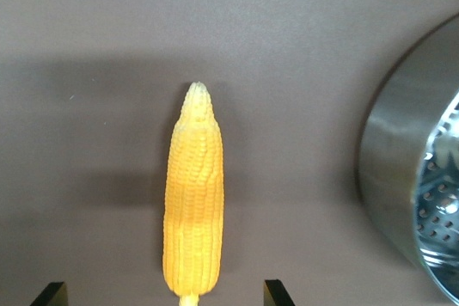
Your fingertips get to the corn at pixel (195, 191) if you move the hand 1.7 cm to the right, 2.9 cm up and 9.4 cm forward.
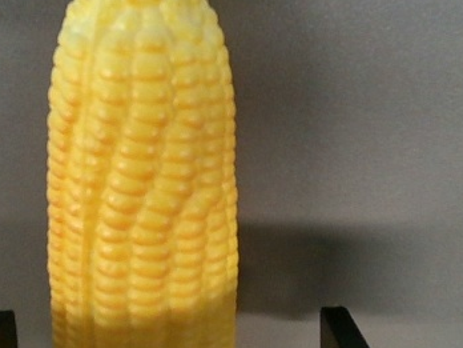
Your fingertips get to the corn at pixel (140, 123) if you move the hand 0.2 cm to the left, 6.8 cm up and 5.6 cm back.
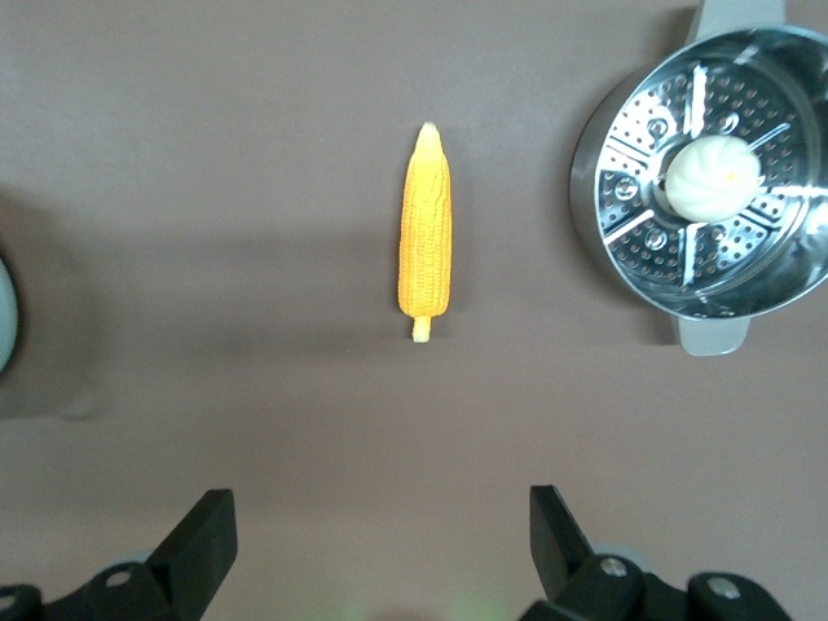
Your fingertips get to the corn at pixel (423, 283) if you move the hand 2.0 cm to the right, 5.0 cm up and 32.3 cm forward.
